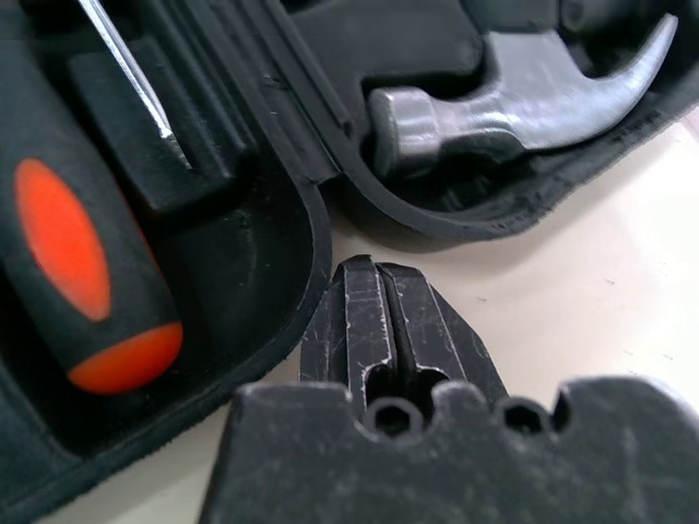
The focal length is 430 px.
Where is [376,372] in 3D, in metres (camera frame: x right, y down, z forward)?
(0.005, 0.017, 0.064)

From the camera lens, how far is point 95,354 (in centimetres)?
8.1

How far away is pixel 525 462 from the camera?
0.142 ft

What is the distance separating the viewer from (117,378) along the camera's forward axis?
84 millimetres

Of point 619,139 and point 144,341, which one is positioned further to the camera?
point 619,139

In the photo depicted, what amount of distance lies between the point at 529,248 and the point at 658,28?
0.077m

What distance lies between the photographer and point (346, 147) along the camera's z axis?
10.2 centimetres

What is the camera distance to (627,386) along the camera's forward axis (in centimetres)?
5.1

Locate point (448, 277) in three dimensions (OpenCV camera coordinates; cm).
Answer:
(2.9, 0.5, 12.2)

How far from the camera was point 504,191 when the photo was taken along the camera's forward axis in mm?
117

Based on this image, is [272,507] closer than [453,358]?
Yes

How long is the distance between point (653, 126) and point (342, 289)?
0.107 meters

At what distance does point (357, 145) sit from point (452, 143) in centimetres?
2.6

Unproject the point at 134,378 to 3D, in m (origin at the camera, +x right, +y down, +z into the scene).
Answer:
(-0.042, 0.023, 0.085)

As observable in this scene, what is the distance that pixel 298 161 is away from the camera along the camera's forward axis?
9.8 cm

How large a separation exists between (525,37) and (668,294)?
0.094 m

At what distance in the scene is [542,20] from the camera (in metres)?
0.129

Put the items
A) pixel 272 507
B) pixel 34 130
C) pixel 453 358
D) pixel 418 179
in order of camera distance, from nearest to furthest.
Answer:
pixel 272 507
pixel 453 358
pixel 34 130
pixel 418 179

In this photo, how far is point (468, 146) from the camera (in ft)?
0.375

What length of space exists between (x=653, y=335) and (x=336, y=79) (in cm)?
12.3

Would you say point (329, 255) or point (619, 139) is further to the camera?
point (619, 139)

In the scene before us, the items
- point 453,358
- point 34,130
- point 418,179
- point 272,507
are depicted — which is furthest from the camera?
point 418,179

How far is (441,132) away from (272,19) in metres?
0.051
